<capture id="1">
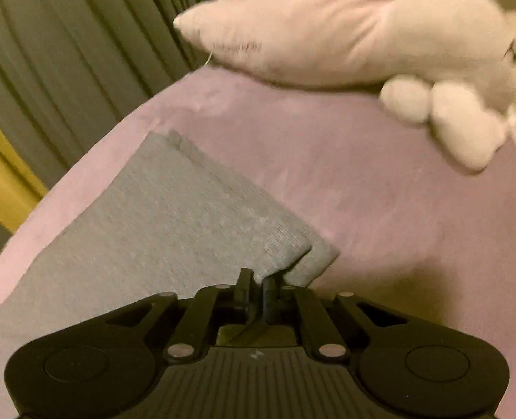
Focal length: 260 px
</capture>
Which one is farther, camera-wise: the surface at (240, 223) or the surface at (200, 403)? That's the surface at (240, 223).
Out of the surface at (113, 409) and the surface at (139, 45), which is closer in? The surface at (113, 409), I think.
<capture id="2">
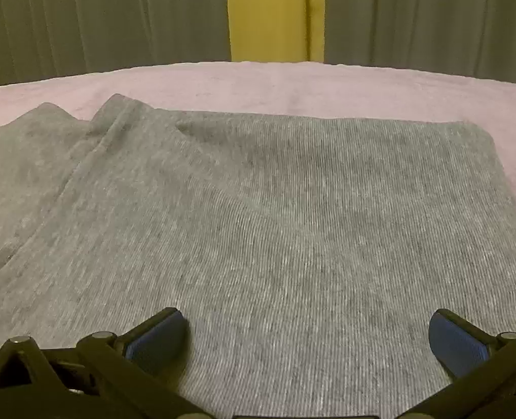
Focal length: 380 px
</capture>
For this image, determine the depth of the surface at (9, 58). The camera is 1.193 m from the surface at (9, 58).
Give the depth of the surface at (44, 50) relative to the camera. Around 1.161 m.
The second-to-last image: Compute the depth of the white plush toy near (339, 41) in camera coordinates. 0.200 m or so.
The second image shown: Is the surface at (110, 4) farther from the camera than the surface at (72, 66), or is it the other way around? Probably the surface at (72, 66).
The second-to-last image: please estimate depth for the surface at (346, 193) It's 0.178 m away.
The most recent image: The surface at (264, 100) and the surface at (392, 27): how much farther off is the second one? By about 0.614 m.
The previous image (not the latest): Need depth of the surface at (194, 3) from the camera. Approximately 0.914 m.
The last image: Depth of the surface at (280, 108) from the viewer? Maybe 0.350 m.
